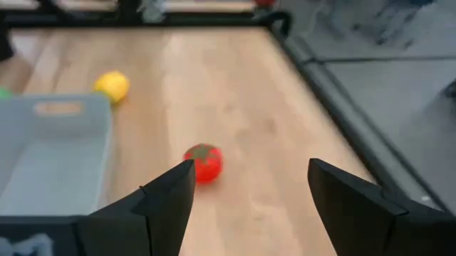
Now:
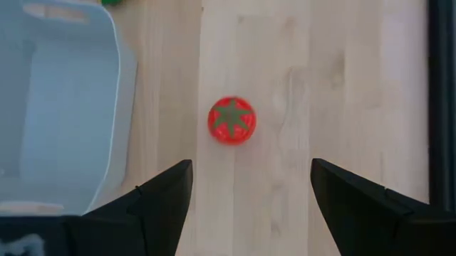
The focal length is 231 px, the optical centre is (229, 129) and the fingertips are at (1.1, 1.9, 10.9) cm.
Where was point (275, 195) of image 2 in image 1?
[258, 226]
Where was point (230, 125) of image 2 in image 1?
[203, 158]
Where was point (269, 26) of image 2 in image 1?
[216, 110]
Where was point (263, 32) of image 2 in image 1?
[212, 113]
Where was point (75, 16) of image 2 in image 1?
[75, 109]
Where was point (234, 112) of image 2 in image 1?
[204, 149]
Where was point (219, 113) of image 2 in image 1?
[192, 153]
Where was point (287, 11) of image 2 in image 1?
[225, 100]
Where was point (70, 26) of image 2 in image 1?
[67, 121]
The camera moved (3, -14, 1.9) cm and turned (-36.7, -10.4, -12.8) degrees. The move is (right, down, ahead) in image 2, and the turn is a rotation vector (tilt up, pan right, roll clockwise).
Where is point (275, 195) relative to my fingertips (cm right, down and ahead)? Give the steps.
In image 1: (258, 226)
Lens distortion: small
Corrected for the turn = (258, 226) rotated by (36.7, 10.4, 12.8) degrees = (295, 82)
Parallax in y = 82 - 195 = -113 px
Pixels from centre = 82 - 129 = -47 px
Depth = (focal length × move down - pixels from centre × move ahead) / parallax = (231 × (-14) - (-47) × 1.9) / (-113) = (-3234 - (-89.3)) / (-113) = -3144.7 / (-113) = 27.8 cm
Right of the camera = (x - centre x) × depth / focal length = (275 - 229) × 27.8 / 231 = 5.5 cm
Down from the camera = (y - centre y) × depth / focal length = (195 - 129) × 27.8 / 231 = 7.9 cm
From the fingertips = (right, down, depth) - fingertips = (5.5, 7.9, 27.8) - (1.1, 1.9, 10.9) = (4.4, 6.0, 16.9) cm
Between the fingers? no
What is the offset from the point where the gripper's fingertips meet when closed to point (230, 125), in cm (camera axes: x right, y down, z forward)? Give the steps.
In image 1: (203, 158)
Lens distortion: small
Corrected for the turn = (203, 158) rotated by (36.7, 10.4, 12.8) degrees = (258, -3)
Parallax in y = -3 - 125 = -128 px
Pixels from centre = -3 - 129 = -132 px
Depth = (focal length × move down - pixels from centre × move ahead) / parallax = (231 × (-14) - (-132) × 1.9) / (-128) = (-3234 - (-250.8)) / (-128) = -2983.2 / (-128) = 23.3 cm
Right of the camera = (x - centre x) × depth / focal length = (230 - 229) × 23.3 / 231 = 0.1 cm
Down from the camera = (y - centre y) × depth / focal length = (125 - 129) × 23.3 / 231 = -0.4 cm
From the fingertips = (right, down, depth) - fingertips = (0.1, -0.4, 23.3) - (1.1, 1.9, 10.9) = (-1.0, -2.3, 12.4) cm
Between the fingers? no
